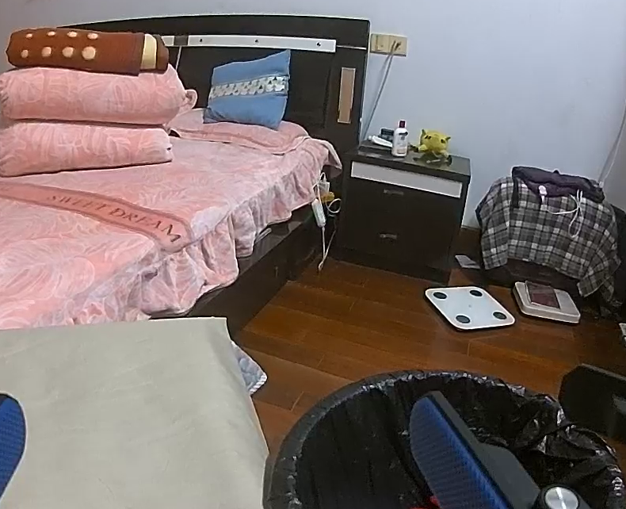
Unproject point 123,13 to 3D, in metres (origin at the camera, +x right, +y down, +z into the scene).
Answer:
(-1.042, -1.427, 2.435)

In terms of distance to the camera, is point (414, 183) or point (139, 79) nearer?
point (139, 79)

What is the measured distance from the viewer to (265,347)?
4.746 ft

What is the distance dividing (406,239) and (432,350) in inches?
22.61

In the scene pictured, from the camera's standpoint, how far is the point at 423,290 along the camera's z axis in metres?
1.914

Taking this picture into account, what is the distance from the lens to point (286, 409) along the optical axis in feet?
3.950

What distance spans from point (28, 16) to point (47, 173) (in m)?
2.171

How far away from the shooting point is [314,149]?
2.013 meters

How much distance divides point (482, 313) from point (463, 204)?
421 millimetres

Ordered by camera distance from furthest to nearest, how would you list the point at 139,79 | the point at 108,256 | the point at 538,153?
the point at 538,153, the point at 139,79, the point at 108,256

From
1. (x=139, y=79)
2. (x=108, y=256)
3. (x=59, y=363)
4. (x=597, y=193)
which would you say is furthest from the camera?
(x=597, y=193)

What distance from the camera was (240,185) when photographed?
1.451 meters

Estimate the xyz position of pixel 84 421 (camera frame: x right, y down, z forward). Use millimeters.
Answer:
(-217, 164, 416)

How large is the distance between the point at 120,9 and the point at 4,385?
104.72 inches

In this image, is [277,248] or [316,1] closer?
[277,248]

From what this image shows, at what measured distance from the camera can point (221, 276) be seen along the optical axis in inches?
49.24

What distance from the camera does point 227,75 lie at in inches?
85.47

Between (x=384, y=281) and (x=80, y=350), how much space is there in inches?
60.86

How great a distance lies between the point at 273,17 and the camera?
2163 millimetres

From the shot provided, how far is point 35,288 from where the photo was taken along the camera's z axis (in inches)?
28.94

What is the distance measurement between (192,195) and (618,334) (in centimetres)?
175.0

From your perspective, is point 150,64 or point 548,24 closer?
point 150,64

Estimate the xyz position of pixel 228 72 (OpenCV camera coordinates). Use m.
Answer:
(-0.373, -0.862, 2.170)
